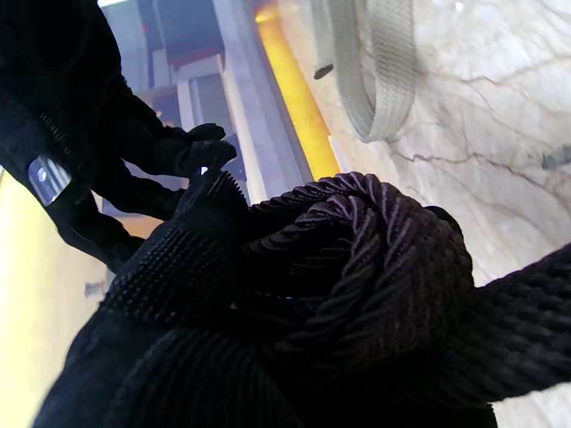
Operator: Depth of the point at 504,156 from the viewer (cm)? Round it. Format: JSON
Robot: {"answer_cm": 20}
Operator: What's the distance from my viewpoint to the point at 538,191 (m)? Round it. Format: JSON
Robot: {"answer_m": 0.18}
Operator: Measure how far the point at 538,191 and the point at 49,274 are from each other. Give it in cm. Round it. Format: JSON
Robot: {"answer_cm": 59}
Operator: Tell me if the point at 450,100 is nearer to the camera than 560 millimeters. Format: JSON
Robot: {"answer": true}
